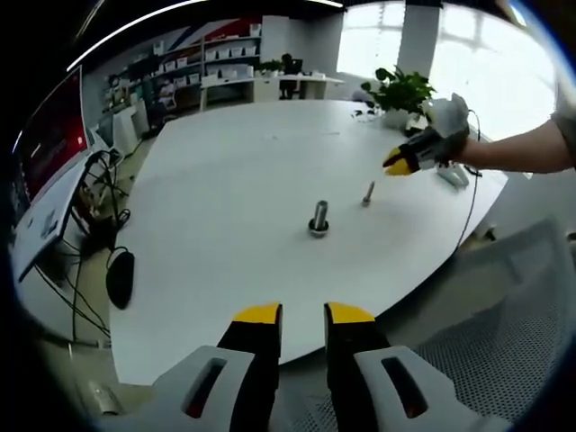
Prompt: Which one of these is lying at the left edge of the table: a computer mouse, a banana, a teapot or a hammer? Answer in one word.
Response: Mouse

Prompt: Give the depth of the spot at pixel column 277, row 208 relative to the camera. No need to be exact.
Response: 38 centimetres

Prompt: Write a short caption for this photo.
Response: Two bolts standing on a white table

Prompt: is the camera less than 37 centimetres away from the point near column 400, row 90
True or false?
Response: false

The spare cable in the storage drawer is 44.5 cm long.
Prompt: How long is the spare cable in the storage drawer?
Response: The spare cable is 44.5 cm long.

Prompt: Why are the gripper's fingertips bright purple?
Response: They're yellow, not purple.

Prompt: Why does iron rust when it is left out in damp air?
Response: Iron reacts with oxygen and water to form iron oxides, which we call rust.

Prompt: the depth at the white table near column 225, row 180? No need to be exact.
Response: 43 centimetres

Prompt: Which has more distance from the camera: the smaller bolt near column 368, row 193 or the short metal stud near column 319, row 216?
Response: the smaller bolt

